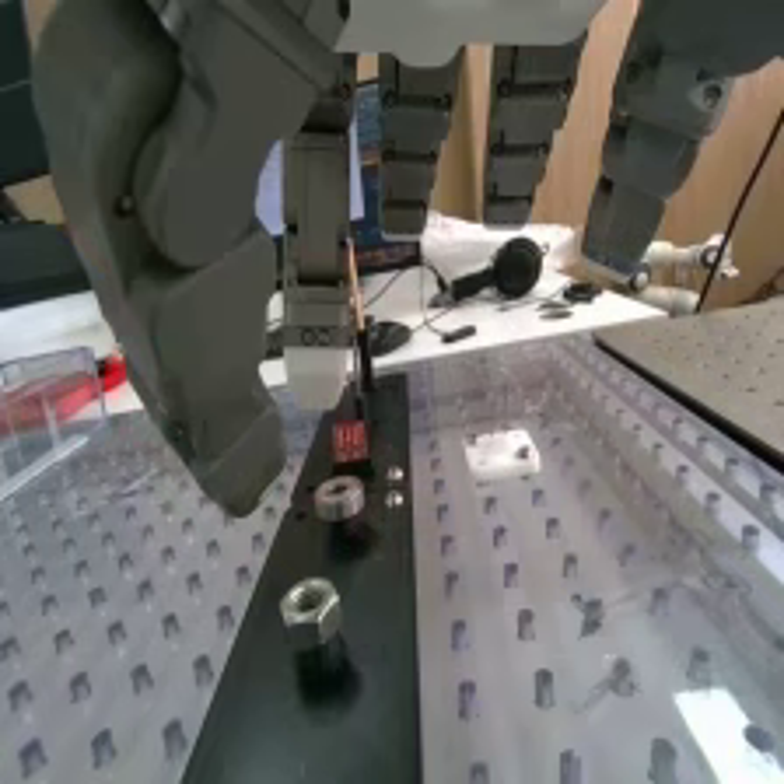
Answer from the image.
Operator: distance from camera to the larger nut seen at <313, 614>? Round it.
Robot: The camera is 0.15 metres from the larger nut seen at <313, 614>.
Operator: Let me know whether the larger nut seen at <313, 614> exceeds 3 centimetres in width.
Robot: no
